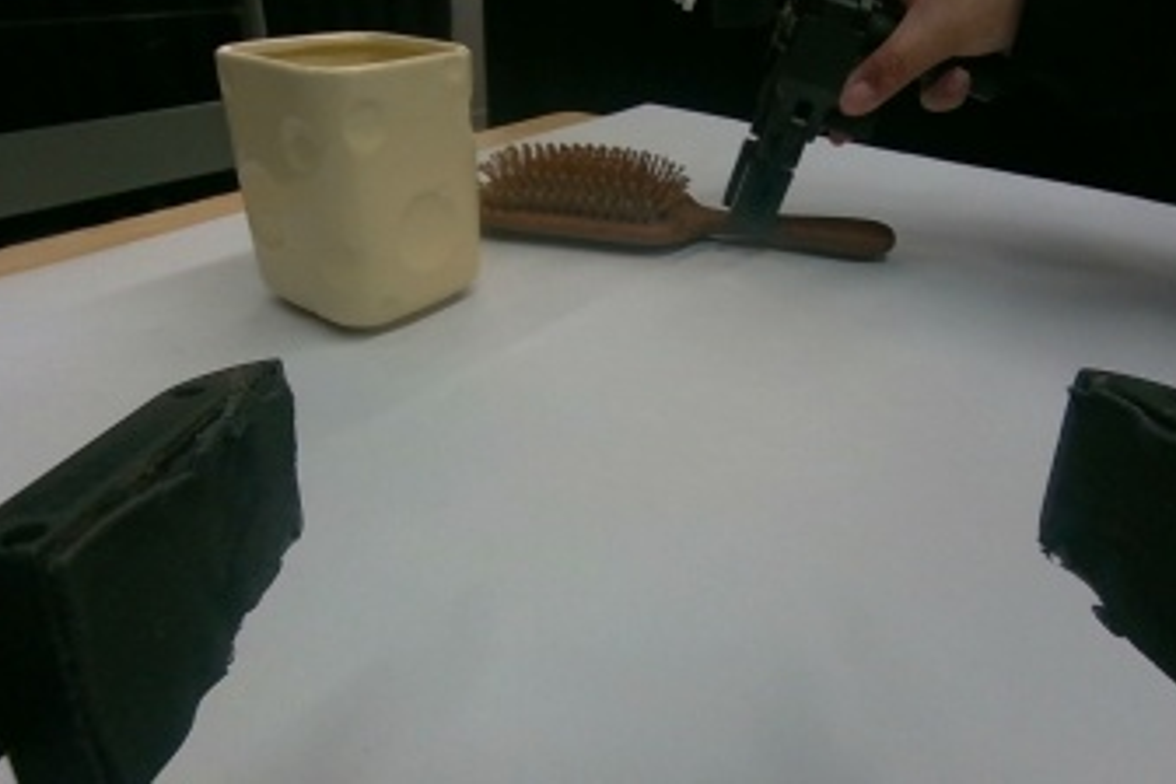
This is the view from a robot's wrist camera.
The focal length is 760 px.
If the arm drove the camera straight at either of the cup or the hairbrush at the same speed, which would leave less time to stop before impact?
the cup
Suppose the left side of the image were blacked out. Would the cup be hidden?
yes
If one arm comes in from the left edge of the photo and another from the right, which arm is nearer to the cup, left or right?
left
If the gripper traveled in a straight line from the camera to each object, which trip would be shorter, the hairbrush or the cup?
the cup
